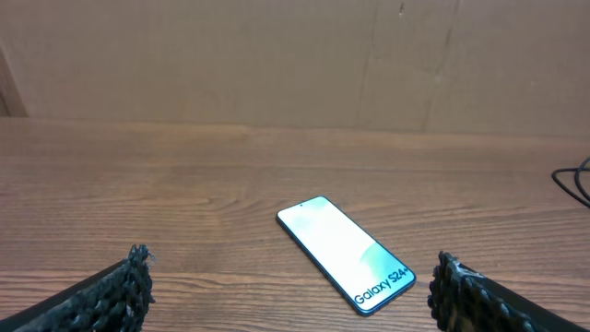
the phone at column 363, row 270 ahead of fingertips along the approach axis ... 15.0 cm
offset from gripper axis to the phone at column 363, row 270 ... Right 6.8 cm, down 15.1 cm
